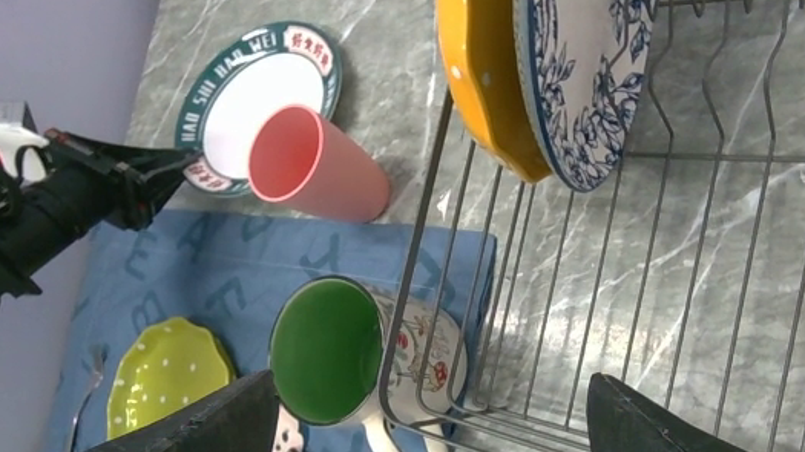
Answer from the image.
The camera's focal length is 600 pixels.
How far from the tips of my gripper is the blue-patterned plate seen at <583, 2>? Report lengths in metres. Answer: 0.284
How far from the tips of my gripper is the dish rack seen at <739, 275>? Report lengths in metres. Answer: 0.305
